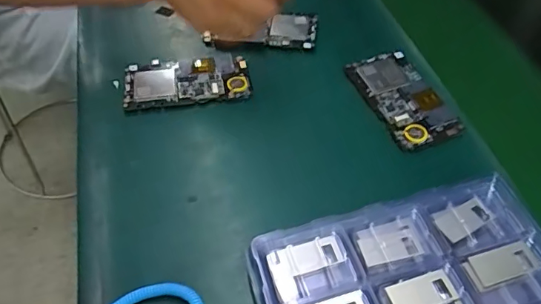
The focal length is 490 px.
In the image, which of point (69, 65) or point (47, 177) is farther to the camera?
point (47, 177)

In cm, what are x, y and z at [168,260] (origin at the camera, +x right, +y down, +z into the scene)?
(-7.8, 8.3, 37.5)

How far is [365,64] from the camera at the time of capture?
51.7 centimetres

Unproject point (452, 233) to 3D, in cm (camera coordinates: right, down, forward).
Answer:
(13.4, 6.0, 35.9)

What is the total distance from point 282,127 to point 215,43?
0.156m

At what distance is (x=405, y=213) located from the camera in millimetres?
368

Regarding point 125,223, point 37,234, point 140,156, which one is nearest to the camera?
point 125,223

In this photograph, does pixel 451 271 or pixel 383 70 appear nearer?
pixel 451 271

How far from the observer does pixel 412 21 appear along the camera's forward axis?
1.028 m

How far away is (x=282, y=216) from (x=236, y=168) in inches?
2.45

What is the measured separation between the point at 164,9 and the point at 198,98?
0.551 feet

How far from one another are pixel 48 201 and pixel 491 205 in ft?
3.825

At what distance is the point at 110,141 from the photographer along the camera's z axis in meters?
0.453

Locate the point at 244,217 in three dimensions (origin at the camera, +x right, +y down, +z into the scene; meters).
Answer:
(-0.021, 0.054, 0.399)

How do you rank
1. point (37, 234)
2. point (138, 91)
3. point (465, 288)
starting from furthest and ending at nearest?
point (37, 234)
point (138, 91)
point (465, 288)

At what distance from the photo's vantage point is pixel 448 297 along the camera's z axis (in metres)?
0.324

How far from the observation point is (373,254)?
34.8 cm

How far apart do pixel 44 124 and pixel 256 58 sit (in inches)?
42.34

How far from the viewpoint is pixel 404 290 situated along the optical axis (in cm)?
32.7

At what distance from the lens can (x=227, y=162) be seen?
43.1cm

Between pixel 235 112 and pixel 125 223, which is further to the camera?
pixel 235 112

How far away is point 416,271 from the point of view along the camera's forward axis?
0.334 m

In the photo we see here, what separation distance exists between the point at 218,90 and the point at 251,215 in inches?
5.91
